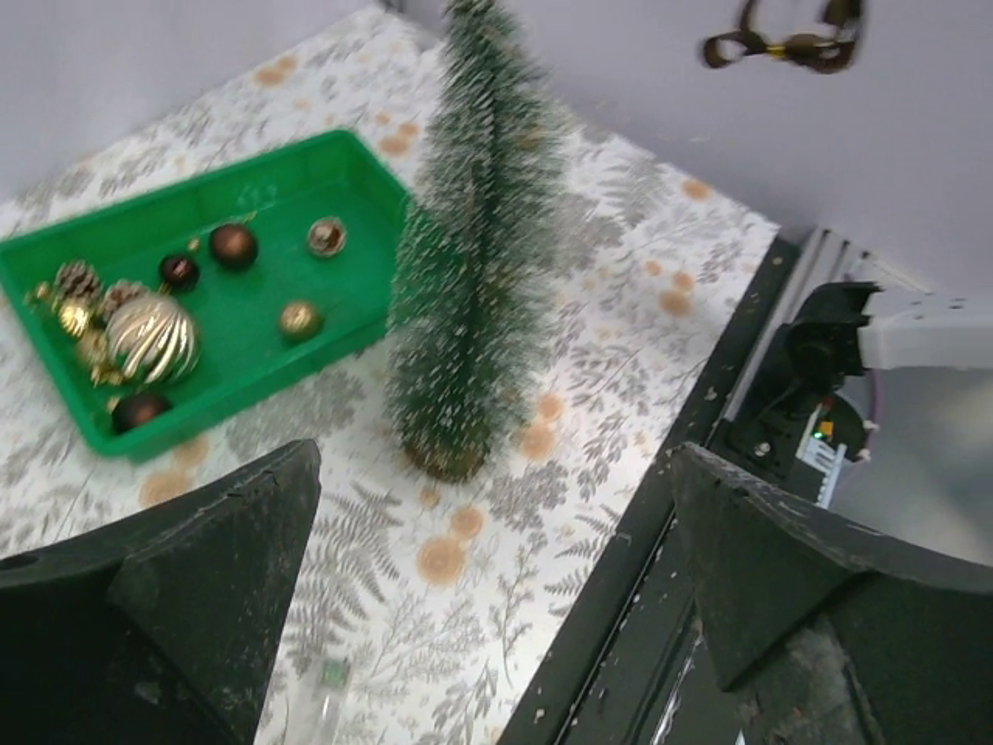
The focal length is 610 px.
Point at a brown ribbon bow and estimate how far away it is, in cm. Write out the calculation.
Position in the image: (826, 55)
Endpoints: (709, 37), (860, 37)
Span in pixels = 860 - 709 = 151 px
Real span ≈ 16.5 cm
Depth = focal length * real span / span in pixels = 610 * 16.5 / 151 = 66.7 cm
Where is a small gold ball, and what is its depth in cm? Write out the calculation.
Position in the image: (301, 318)
Endpoints: (280, 321), (323, 321)
Span in pixels = 323 - 280 = 43 px
Real span ≈ 4.1 cm
Depth = focal length * real span / span in pixels = 610 * 4.1 / 43 = 58.2 cm
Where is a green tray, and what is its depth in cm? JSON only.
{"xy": [318, 177], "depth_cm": 69.9}
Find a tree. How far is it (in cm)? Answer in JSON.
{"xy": [477, 249], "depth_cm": 36.1}
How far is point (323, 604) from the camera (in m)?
0.48
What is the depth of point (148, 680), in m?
0.08
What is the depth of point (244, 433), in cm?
54.2
